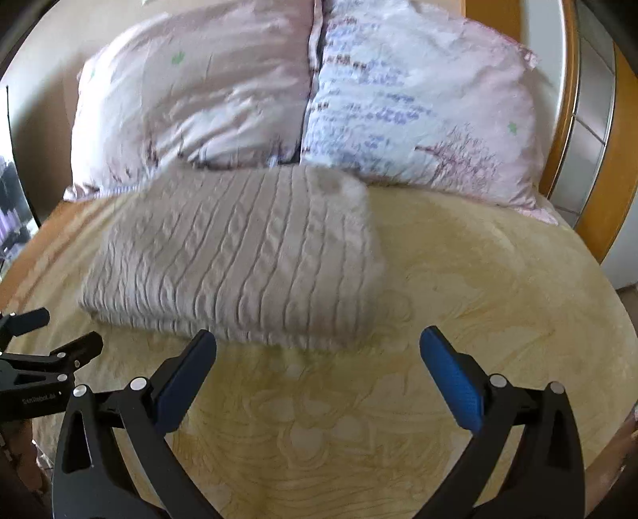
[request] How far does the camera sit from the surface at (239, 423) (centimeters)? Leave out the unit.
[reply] 10.7
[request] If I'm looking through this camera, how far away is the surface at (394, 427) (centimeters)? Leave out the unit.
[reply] 10.8
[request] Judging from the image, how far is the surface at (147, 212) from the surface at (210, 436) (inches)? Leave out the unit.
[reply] 6.9
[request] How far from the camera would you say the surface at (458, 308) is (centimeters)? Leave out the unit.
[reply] 17.1
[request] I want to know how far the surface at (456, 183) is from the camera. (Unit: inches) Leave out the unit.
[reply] 11.7
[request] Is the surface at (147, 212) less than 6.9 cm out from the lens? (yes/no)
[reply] No
